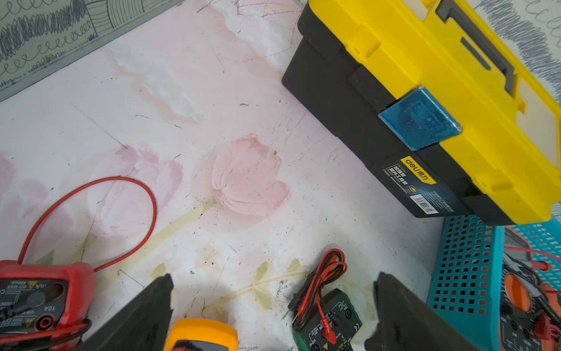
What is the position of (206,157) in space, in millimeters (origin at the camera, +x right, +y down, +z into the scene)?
(-98, -23, 281)

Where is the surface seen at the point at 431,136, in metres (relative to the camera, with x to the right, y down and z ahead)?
(0.173, -0.042, 0.251)

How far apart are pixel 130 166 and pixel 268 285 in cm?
21.0

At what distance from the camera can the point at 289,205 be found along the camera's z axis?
307 millimetres

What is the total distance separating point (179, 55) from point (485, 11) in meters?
0.466

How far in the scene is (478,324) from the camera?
0.263 m

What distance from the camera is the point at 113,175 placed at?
0.775 ft

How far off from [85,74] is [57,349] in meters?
0.263

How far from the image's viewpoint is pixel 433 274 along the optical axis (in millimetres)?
365

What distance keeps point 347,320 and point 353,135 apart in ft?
0.771

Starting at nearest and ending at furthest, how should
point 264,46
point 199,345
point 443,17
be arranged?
point 199,345 < point 443,17 < point 264,46

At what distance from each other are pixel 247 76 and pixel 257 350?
1.127ft

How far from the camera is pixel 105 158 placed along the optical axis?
238 millimetres

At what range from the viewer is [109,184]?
23.3cm

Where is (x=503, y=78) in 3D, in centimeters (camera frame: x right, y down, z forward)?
(25.8, -10.5, 25.4)

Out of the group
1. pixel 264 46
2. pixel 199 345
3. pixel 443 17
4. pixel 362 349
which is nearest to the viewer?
pixel 199 345

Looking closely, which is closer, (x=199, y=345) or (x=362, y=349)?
(x=199, y=345)

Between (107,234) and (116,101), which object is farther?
(116,101)

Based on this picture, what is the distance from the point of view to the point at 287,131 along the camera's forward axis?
0.339m

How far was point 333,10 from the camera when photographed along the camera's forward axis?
219 mm

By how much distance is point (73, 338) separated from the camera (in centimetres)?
16.2

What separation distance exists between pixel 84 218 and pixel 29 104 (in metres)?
0.134

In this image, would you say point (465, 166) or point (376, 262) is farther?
point (376, 262)
